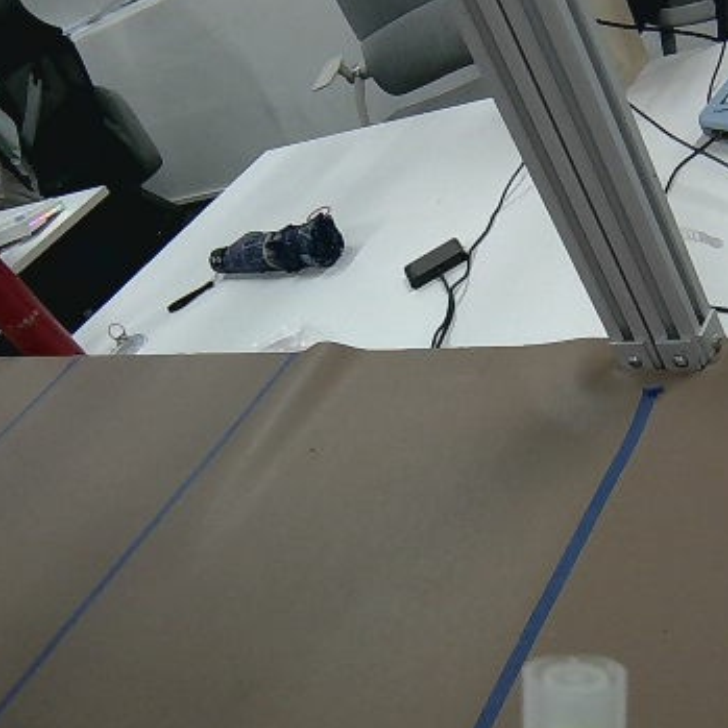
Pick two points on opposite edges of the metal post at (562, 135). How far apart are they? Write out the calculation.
Actual size ≈ 6.5 cm
Edges: (521, 155), (627, 105)
Size in the image = √((627 - 521)² + (155 - 105)²) = 117 px
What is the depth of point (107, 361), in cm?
109.3
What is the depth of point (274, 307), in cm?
126.1
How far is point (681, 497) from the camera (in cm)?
54.1
